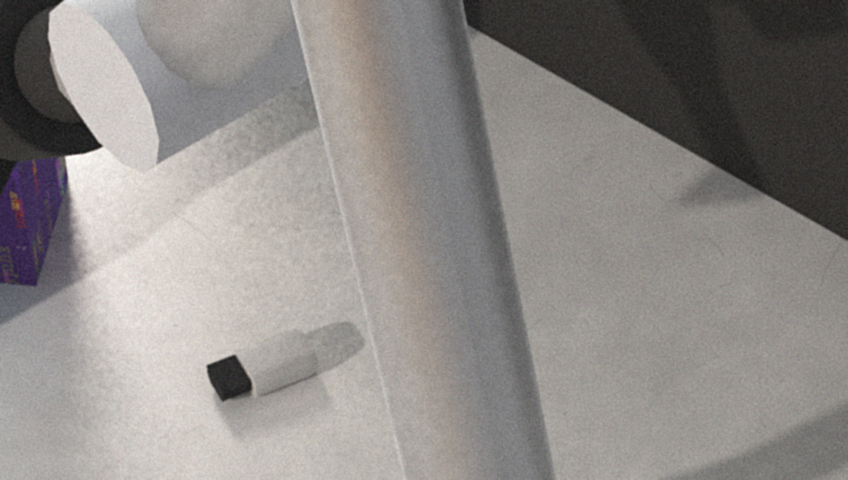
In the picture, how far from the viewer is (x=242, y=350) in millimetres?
1600

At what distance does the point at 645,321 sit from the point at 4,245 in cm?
36.6

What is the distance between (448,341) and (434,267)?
0.03m

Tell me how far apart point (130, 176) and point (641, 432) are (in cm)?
35.5

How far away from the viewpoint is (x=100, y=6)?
3.700 feet

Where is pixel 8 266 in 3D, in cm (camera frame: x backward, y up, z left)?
(-164.6, -1.5, 23.7)

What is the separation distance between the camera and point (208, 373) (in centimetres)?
159.8

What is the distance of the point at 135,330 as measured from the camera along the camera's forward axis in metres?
1.63

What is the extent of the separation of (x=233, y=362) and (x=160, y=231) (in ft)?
0.41

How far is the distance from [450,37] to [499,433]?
0.17 metres

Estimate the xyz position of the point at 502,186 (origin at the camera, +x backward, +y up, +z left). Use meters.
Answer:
(-1.708, 0.032, -0.047)

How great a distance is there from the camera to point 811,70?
160.9cm

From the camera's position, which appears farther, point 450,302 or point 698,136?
point 698,136

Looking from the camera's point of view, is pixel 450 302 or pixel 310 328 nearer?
pixel 450 302

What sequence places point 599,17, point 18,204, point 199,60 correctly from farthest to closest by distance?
point 599,17 → point 18,204 → point 199,60

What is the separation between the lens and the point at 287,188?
1.71 m

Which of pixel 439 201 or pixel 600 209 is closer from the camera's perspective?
pixel 439 201

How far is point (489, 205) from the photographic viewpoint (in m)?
1.04

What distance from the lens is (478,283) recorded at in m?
1.05

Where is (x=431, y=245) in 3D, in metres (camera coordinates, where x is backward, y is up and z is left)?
(-1.029, -0.002, -0.003)

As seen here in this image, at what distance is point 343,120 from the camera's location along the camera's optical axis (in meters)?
1.00

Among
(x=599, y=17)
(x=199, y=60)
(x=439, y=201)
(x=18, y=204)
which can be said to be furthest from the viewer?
(x=599, y=17)

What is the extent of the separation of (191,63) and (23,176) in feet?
1.67
